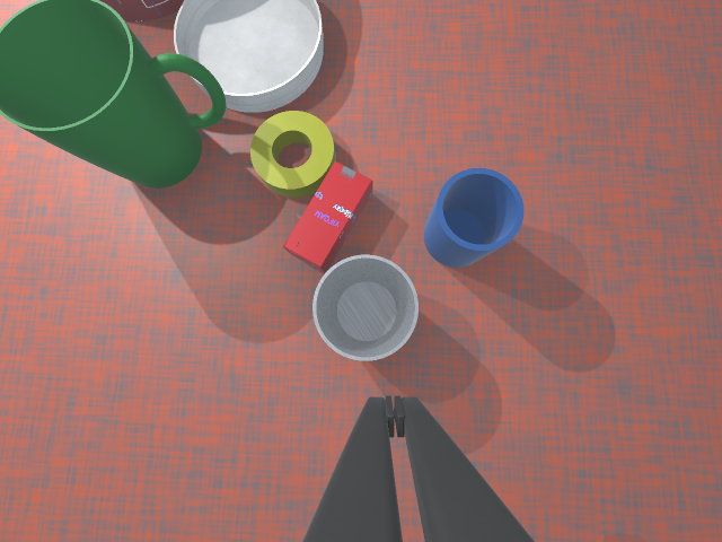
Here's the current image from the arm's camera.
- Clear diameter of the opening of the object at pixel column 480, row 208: 4.6 cm
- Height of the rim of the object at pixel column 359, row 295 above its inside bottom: 5.1 cm
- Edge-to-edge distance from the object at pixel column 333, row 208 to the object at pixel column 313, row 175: 0.5 cm
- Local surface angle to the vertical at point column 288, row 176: 90 deg
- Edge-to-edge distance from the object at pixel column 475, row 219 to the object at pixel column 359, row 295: 3.3 cm
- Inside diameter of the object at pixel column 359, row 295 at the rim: 6.2 cm
